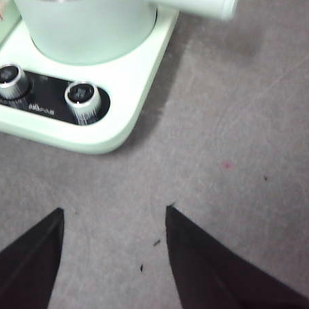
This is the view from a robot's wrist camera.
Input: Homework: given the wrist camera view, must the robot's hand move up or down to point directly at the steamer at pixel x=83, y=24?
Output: up
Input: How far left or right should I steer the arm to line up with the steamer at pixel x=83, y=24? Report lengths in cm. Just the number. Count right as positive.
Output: -2.8
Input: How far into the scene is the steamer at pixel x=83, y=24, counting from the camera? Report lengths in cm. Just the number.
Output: 29.3
